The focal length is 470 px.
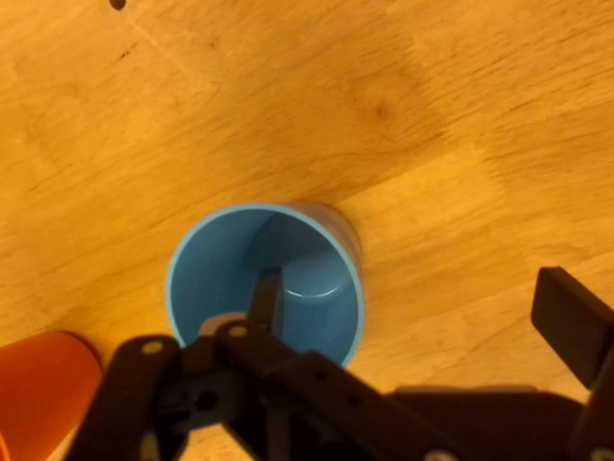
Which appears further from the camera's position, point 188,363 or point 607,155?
point 607,155

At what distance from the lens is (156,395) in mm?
93

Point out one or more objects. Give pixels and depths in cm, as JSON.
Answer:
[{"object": "blue cup", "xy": [313, 332], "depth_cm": 23.2}]

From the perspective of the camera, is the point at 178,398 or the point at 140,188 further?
the point at 140,188

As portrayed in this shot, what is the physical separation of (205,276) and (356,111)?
110mm

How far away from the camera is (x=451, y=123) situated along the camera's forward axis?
0.745 feet

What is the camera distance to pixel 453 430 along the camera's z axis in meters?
0.081

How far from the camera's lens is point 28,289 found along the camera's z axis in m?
0.304

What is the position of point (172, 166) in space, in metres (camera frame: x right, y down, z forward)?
(-0.075, -0.035, 0.265)

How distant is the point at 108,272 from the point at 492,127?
0.758 feet

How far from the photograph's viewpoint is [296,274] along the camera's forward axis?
0.260 metres

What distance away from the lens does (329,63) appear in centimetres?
23.5

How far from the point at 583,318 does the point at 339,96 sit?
6.09 inches

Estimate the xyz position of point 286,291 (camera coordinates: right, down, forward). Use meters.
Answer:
(-0.011, 0.034, 0.264)

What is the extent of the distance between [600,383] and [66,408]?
27.1cm

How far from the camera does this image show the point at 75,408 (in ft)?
0.903

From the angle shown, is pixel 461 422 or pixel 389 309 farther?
pixel 389 309

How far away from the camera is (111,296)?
0.291 metres
